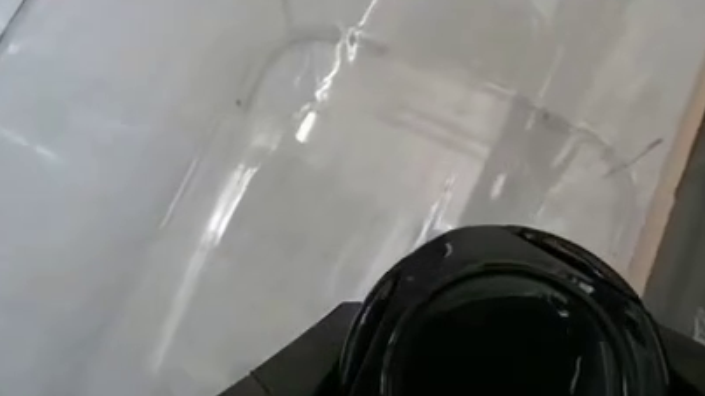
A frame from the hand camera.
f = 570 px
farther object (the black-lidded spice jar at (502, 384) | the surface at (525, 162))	the surface at (525, 162)
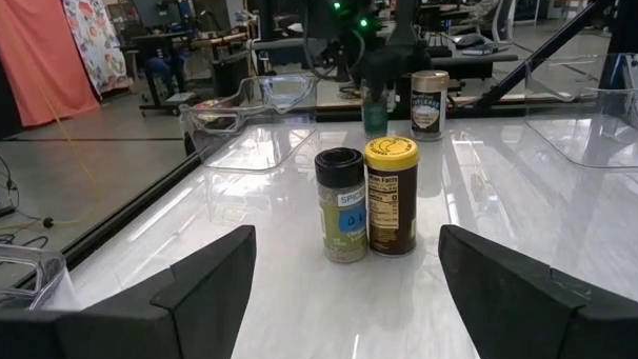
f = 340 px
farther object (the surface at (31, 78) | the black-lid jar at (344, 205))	the surface at (31, 78)
